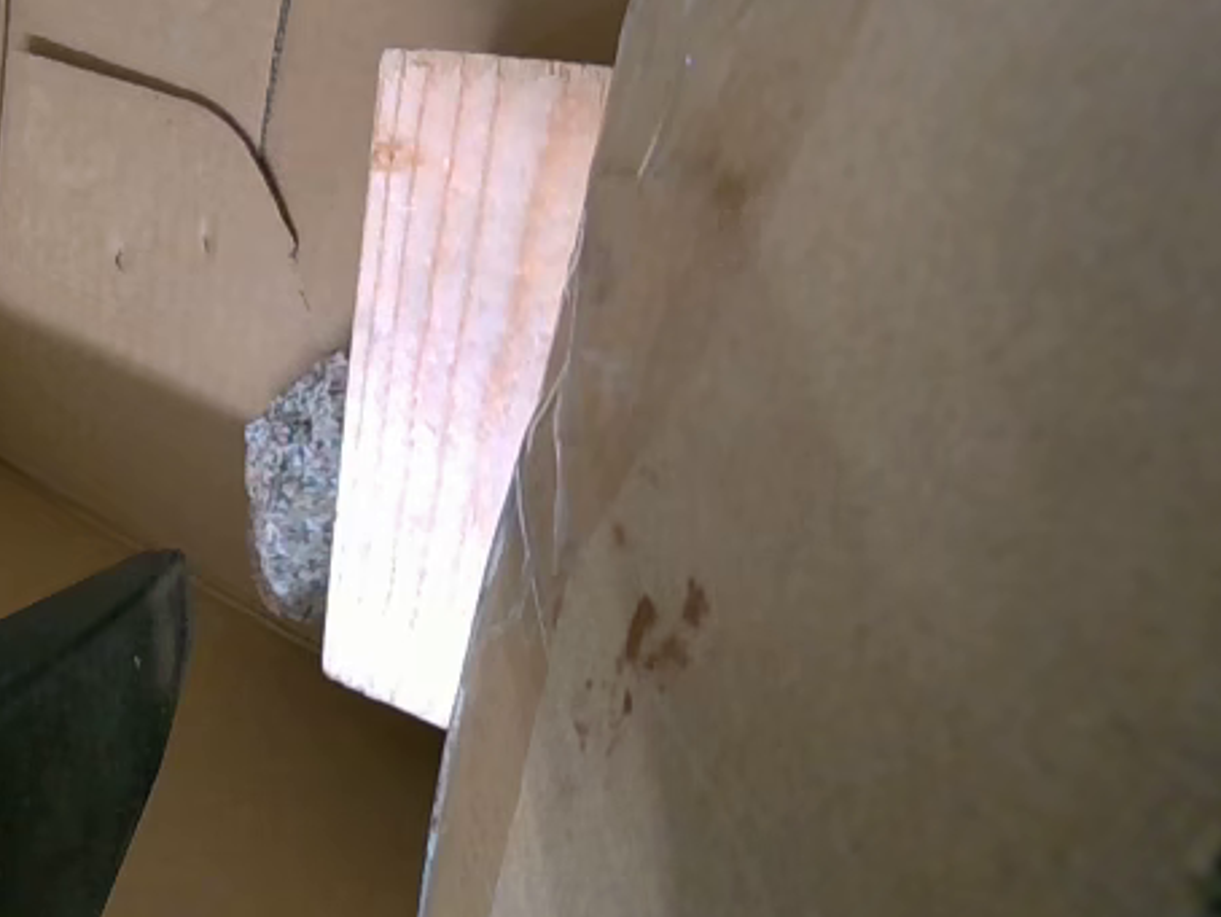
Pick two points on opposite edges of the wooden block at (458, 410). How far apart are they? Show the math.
True span ≈ 12.4 cm
Opposite edges: (425, 720), (496, 57)
Apparent span = √((496 − 425)² + (720 − 57)²) = 667 px
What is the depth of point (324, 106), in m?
0.236
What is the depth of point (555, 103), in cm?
16.8
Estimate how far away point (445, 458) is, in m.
0.190
